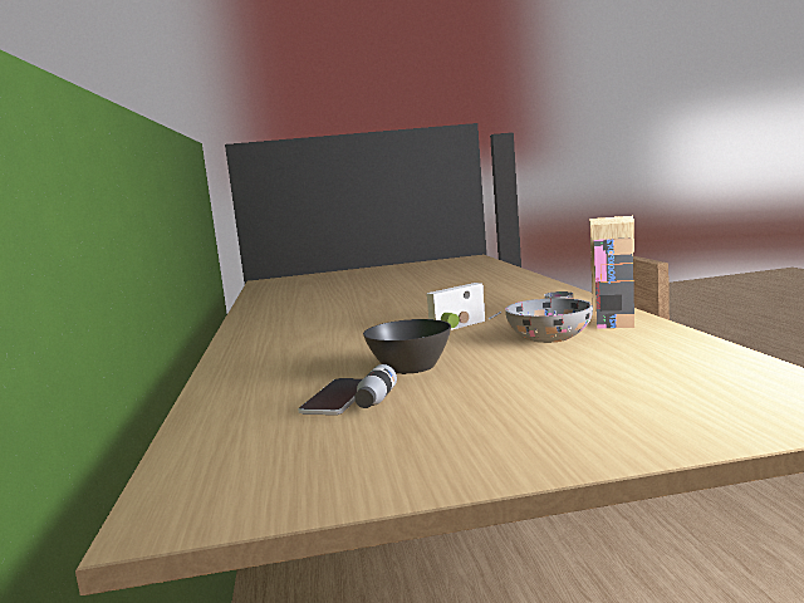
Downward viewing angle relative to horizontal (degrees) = 11
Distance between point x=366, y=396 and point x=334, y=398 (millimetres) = 79
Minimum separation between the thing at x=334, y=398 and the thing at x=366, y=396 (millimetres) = 13
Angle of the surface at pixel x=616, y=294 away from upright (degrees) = 0
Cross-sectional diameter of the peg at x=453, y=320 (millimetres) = 32
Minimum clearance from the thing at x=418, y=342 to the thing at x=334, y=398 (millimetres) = 46
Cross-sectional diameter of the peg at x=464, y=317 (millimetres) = 27
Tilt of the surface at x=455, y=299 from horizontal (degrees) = 90
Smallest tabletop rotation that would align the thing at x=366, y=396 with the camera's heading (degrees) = 16
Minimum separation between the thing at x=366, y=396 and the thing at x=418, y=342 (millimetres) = 57
